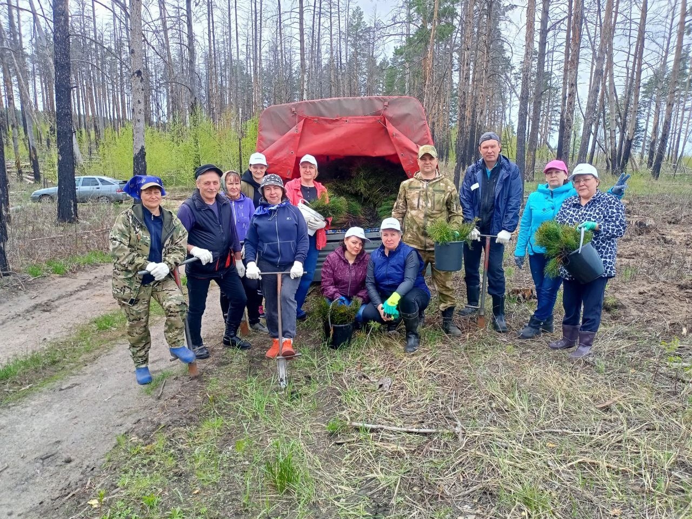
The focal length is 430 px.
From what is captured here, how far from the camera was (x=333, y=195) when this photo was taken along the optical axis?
19.1 ft

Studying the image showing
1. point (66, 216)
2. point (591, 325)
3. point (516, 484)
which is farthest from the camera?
point (66, 216)

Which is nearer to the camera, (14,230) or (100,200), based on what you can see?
(14,230)

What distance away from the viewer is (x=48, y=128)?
27453 millimetres

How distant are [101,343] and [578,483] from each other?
523 cm

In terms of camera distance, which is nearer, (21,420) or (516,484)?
(516,484)

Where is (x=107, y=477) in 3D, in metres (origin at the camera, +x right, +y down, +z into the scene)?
(-1.62, 1.48, 2.89)

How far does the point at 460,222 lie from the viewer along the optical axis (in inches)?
184

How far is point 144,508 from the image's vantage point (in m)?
2.60

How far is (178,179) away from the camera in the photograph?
22.3 m

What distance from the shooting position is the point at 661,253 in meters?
8.21

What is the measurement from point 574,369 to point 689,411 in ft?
2.92

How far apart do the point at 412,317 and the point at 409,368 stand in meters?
0.58

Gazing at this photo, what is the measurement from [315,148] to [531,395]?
3919 mm

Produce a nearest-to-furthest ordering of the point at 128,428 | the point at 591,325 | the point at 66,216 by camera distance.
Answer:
the point at 128,428 → the point at 591,325 → the point at 66,216

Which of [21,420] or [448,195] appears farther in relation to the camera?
[448,195]

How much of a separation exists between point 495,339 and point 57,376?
4.70m

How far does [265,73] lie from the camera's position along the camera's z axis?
41.5m

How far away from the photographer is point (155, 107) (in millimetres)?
38781

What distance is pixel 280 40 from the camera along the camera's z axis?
3077 centimetres

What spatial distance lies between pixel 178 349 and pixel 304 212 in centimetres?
192

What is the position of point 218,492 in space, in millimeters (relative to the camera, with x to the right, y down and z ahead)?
(-814, 1486, 2707)

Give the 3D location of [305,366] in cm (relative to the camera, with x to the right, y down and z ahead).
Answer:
(-41, 109, 434)
